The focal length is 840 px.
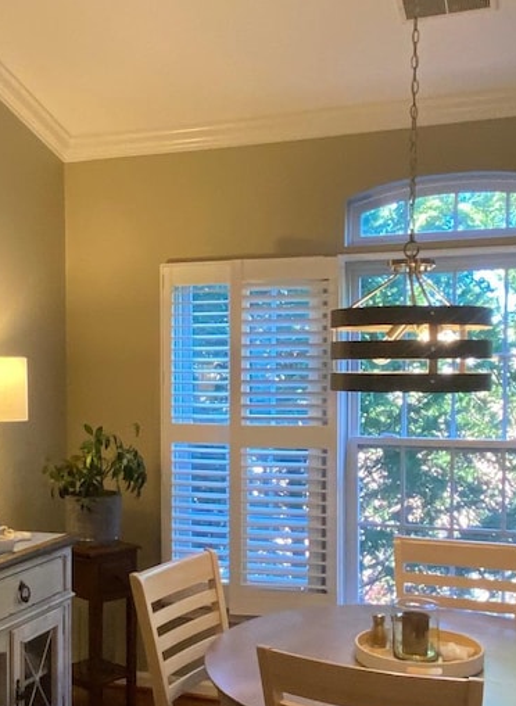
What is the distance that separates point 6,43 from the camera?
3.48 metres

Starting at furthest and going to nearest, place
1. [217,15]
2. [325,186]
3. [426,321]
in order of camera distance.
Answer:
[325,186] > [217,15] > [426,321]

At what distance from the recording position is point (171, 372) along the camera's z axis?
3.98 meters

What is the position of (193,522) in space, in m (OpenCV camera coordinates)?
(-0.30, 0.80, 3.91)

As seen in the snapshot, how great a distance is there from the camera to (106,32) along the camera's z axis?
11.1ft

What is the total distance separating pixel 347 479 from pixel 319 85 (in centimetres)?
170

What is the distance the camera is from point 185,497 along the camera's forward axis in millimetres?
3933

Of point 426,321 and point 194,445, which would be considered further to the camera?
point 194,445

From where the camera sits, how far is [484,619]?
8.79ft

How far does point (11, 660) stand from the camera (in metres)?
2.86

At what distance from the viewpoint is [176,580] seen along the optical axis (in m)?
2.66

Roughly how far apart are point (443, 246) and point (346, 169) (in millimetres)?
540

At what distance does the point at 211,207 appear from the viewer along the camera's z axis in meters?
3.99

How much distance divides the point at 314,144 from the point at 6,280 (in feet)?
4.91

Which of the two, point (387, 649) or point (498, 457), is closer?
point (387, 649)

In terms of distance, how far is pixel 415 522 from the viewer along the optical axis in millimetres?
3748

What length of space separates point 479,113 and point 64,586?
2.55 metres

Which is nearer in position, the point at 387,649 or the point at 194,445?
the point at 387,649

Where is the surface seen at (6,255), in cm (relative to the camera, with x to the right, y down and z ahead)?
(-112, -43, 375)

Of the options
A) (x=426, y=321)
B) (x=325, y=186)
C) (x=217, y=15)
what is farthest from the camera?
(x=325, y=186)

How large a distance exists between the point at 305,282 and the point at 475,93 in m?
1.02

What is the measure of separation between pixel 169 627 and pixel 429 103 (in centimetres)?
245

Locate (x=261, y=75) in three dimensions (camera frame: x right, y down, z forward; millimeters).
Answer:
(10, -1134, 3570)
